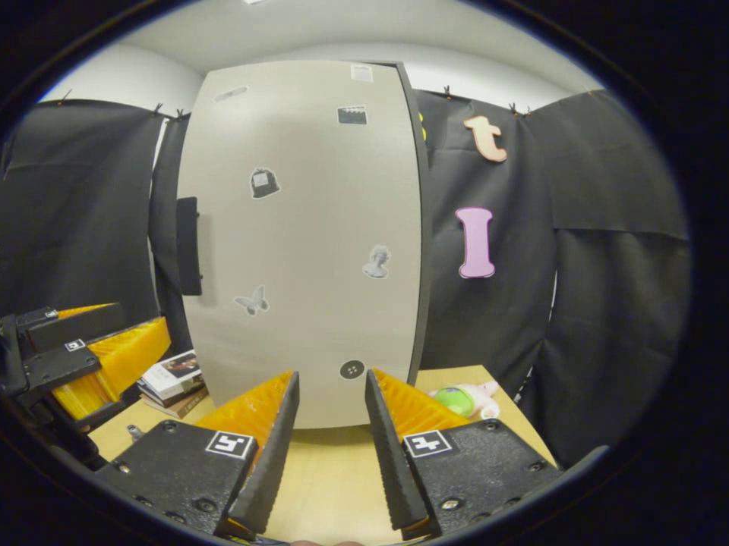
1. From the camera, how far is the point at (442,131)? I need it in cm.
~89.0 cm
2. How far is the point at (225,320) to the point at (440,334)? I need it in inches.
~34.3 in
